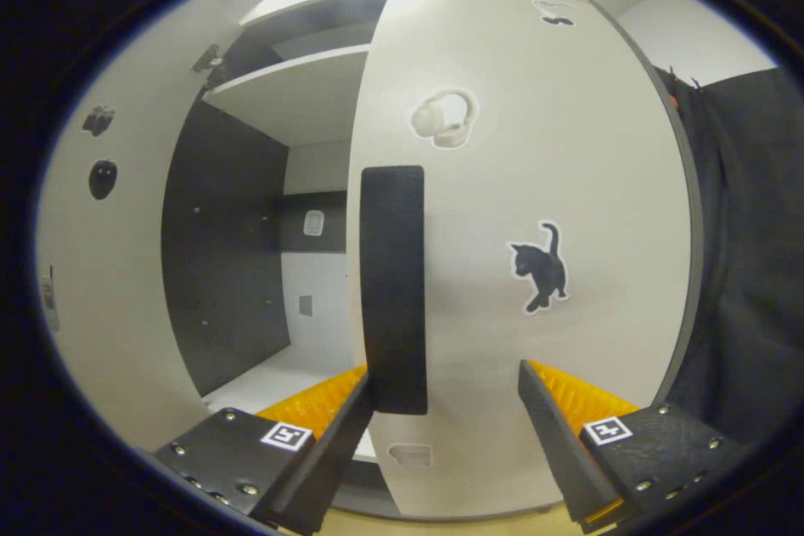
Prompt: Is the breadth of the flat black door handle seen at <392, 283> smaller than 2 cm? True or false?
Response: false

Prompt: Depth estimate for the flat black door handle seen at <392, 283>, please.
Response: Looks like 121 mm.

